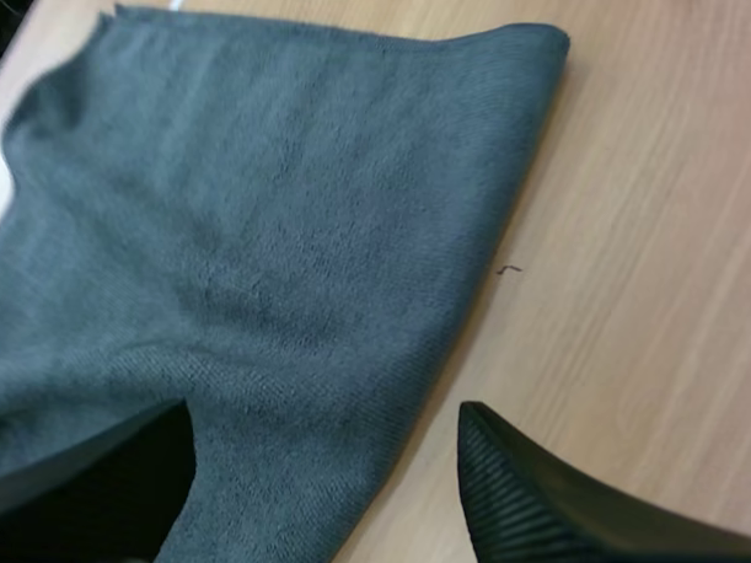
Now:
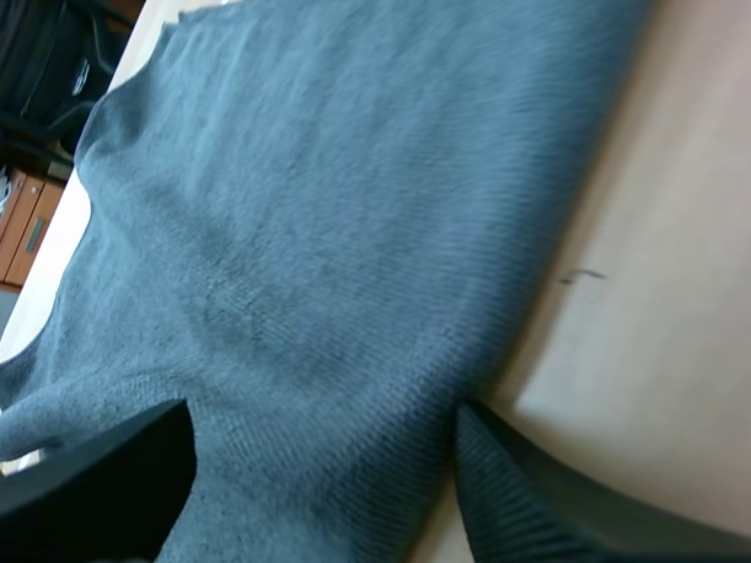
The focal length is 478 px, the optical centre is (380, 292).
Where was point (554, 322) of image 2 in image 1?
[495, 297]
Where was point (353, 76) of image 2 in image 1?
[334, 112]
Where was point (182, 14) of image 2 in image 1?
[119, 6]
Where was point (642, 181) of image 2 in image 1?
[545, 215]
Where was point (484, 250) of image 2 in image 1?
[450, 251]
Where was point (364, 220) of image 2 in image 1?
[352, 225]
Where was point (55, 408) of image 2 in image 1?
[26, 384]
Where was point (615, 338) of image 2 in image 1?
[530, 306]
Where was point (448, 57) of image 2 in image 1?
[416, 114]
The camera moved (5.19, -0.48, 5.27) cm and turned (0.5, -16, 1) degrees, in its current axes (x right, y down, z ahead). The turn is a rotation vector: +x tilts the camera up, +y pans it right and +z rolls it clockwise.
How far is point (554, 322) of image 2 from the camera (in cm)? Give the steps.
Same point in image 1: (495, 297)
Lens distortion: small
Without the rotation = (495, 297) rotated by (-0.5, 16, -1) degrees = (651, 299)
Shift in x = 651 - 554 = 97 px
Pixels from centre = 651 - 380 = 271 px
Depth = (focal length * move right - pixels from centre * move ahead) / shift = (478 * 5.19 - 271 * 5.27) / 97 = (2480.82 - 1428.17) / 97 = 1052.65 / 97 = 10.9 cm
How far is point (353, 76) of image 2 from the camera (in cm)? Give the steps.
Same point in image 1: (334, 112)
Lens distortion: small
Without the rotation = (334, 112) rotated by (-0.5, 16, -1) degrees = (465, 114)
Shift in x = 465 - 353 = 112 px
Pixels from centre = 465 - 380 = 85 px
Depth = (focal length * move right - pixels from centre * move ahead) / shift = (478 * 5.19 - 85 * 5.27) / 112 = (2480.82 - 447.95) / 112 = 2032.87 / 112 = 18.2 cm
